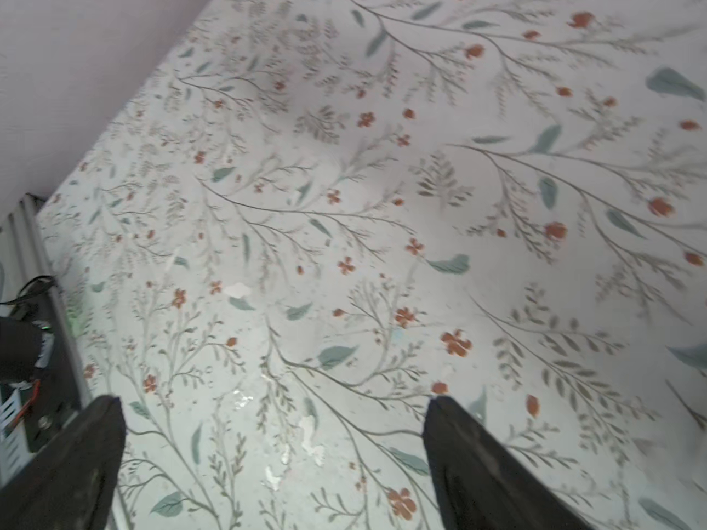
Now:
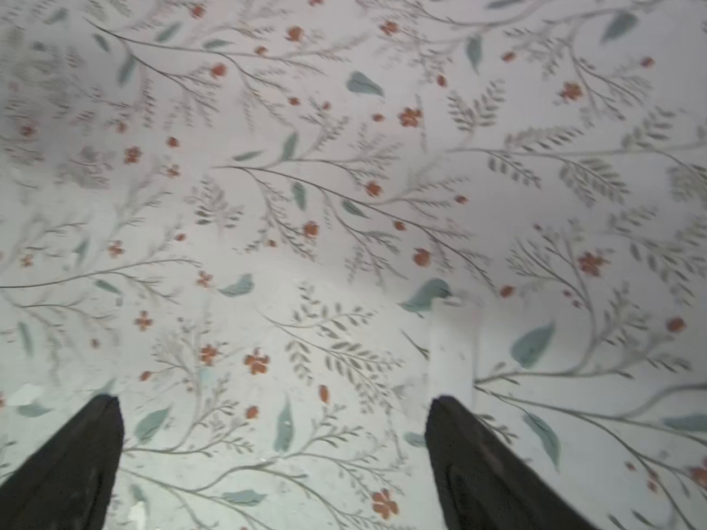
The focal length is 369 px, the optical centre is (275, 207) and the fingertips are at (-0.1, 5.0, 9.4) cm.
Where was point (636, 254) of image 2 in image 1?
out of view
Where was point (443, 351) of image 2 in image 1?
out of view
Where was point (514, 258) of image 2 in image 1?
out of view
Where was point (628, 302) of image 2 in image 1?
out of view
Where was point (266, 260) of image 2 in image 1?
[490, 247]
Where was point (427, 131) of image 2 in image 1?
out of view
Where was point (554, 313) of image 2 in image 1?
out of view
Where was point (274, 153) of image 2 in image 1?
[525, 143]
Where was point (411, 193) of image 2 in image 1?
out of view
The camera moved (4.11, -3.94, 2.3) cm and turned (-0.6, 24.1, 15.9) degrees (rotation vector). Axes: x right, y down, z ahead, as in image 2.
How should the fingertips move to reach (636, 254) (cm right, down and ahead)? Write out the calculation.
In image 1: out of view, so can't triangulate
Estimated depth: about 22.1 cm
Right of the camera = (x - centre x) * depth / focal length = (636 - 275) * 22.1 / 369 = 21.6 cm
Down from the camera = (y - centre y) * depth / focal length = (254 - 207) * 22.1 / 369 = 2.8 cm
From the fingertips = (right, down, depth) - fingertips = (21.6, 2.8, 22.1) - (-0.1, 5.0, 9.4) = (21.7, -2.2, 12.7) cm
Between the fingers? no
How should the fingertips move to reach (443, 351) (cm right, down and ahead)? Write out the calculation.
In image 1: out of view, so can't triangulate
Estimated depth: about 22.8 cm
Right of the camera: about 10.4 cm
Down from the camera: about 8.4 cm
From the fingertips = (right, down, depth) - fingertips = (10.4, 8.4, 22.8) - (-0.1, 5.0, 9.4) = (10.5, 3.4, 13.4) cm
Between the fingers? no
